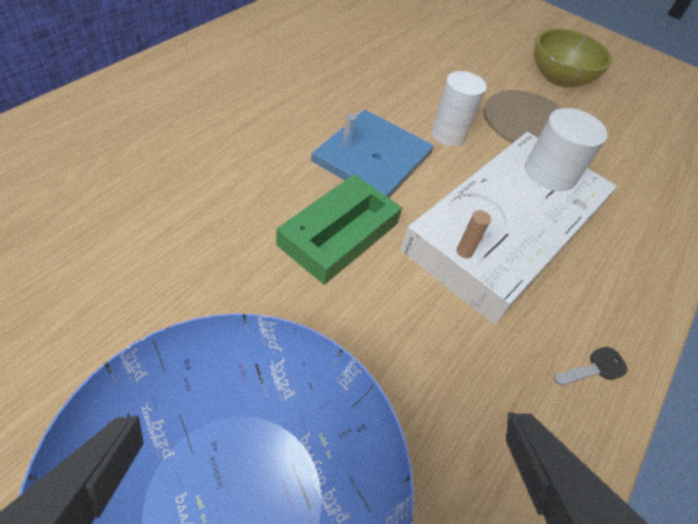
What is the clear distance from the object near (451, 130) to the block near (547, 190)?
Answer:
4 cm
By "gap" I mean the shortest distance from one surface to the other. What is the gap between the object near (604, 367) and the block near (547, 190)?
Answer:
5 cm
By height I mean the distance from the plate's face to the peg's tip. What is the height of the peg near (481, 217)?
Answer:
4 cm
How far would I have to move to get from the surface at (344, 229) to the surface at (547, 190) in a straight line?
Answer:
17 cm
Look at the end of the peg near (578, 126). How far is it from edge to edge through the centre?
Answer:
4 cm
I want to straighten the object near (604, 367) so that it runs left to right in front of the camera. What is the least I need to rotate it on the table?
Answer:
19°
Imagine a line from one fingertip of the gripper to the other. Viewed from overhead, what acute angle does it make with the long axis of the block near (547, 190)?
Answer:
46°
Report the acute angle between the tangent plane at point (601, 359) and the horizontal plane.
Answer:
1°
